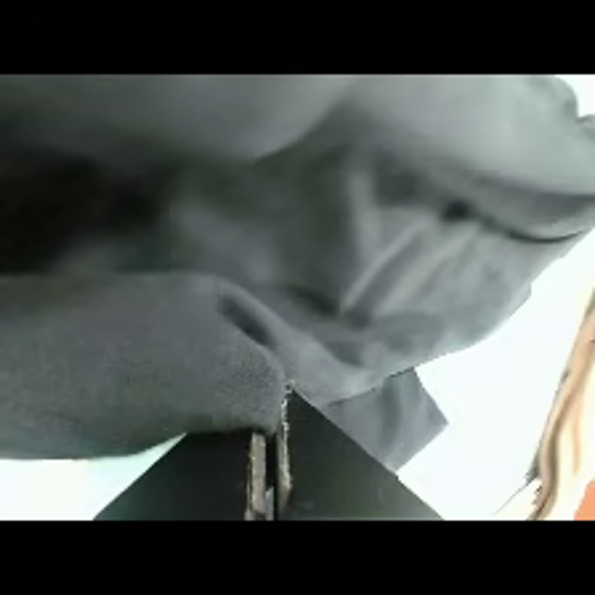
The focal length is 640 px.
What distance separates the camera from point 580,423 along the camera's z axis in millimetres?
629

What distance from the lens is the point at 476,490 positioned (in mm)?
491

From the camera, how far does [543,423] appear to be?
574 millimetres

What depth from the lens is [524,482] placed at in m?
0.59

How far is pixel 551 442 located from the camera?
1.987 feet

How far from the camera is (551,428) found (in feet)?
1.95

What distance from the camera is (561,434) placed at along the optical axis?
0.61 meters

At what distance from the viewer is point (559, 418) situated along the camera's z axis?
1.966ft
